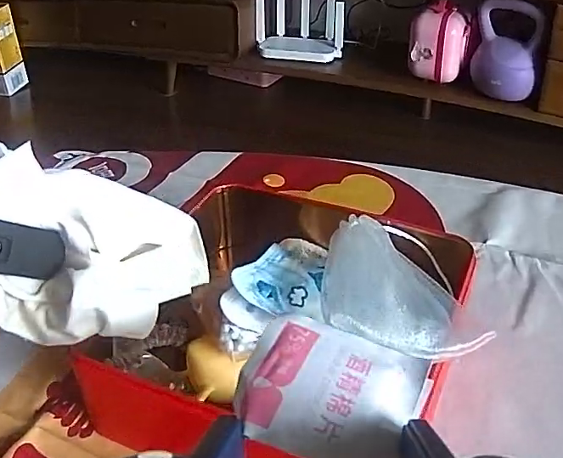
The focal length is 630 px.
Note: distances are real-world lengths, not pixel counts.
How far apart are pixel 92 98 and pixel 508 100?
1.26 meters

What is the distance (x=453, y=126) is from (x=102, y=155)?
1314mm

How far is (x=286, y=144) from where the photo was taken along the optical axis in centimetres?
165.9

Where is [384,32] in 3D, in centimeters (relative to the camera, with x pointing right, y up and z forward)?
(30.4, 60.0, 184.7)

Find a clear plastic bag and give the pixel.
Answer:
[382,292]

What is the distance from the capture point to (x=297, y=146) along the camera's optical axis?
1.65 meters

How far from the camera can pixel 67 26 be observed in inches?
75.85

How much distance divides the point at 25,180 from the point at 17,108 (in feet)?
6.37

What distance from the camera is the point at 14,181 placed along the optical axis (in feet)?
0.65

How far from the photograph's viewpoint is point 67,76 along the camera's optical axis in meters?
2.14

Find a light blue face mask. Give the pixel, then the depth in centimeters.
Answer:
(280,279), 31.8 centimeters

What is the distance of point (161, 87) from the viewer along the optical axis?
6.566 feet

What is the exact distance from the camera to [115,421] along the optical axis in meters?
0.31

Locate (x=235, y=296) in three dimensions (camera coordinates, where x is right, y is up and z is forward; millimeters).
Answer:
(-22, -33, 305)

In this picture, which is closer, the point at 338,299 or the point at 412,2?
the point at 338,299

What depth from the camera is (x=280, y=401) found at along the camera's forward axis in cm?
14.0

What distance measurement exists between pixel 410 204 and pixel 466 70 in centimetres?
121.7

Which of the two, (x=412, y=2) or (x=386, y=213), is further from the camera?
(x=412, y=2)

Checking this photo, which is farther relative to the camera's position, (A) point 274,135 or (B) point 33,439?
(A) point 274,135
